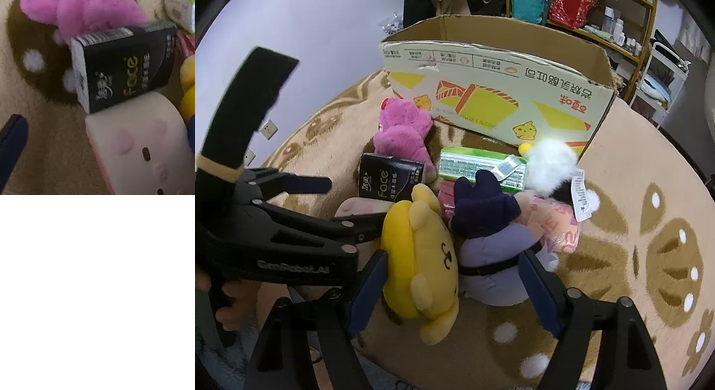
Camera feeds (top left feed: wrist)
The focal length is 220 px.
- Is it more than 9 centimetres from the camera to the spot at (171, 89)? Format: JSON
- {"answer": true}
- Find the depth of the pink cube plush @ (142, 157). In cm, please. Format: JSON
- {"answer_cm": 10.6}
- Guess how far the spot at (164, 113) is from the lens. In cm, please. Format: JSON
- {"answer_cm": 11.4}
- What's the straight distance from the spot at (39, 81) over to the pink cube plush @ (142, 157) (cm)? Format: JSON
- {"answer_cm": 9.1}
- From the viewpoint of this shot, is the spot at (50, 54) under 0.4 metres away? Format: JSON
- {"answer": true}
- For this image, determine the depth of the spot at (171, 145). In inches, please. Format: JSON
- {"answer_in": 4.3}
